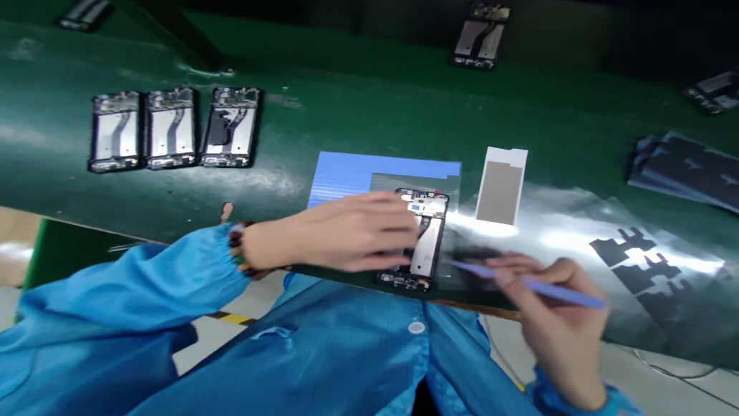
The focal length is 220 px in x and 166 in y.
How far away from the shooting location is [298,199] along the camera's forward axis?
1.036 ft

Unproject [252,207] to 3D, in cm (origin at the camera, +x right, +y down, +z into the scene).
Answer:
(-16.3, -0.2, 31.9)

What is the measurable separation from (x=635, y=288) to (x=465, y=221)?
0.237 metres

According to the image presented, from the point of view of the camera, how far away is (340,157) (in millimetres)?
316

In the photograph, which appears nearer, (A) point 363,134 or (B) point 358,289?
(A) point 363,134

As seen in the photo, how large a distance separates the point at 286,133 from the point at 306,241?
23.3 centimetres

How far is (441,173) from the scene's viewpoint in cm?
30.6

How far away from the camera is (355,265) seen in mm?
227

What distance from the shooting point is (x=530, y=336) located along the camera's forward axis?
0.211 m

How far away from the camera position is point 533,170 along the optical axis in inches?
11.65

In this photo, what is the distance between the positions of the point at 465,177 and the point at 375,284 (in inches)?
8.82

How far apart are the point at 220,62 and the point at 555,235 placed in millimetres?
600

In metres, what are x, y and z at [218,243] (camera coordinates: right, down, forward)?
(-0.139, 0.042, 0.215)

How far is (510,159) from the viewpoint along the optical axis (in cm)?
30.1

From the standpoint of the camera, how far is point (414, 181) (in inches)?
12.02

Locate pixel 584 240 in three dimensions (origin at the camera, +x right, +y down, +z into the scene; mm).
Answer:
(285, 56, 287)

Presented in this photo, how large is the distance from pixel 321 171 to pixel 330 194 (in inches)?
1.81

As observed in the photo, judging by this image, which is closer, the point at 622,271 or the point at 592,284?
the point at 592,284

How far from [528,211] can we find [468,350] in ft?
0.767

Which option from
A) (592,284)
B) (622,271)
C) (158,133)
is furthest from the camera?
(158,133)

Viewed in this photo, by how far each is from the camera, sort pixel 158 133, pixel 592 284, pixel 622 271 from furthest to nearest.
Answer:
pixel 158 133 > pixel 622 271 > pixel 592 284

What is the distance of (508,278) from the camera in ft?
0.699

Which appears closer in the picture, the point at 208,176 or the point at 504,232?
the point at 504,232
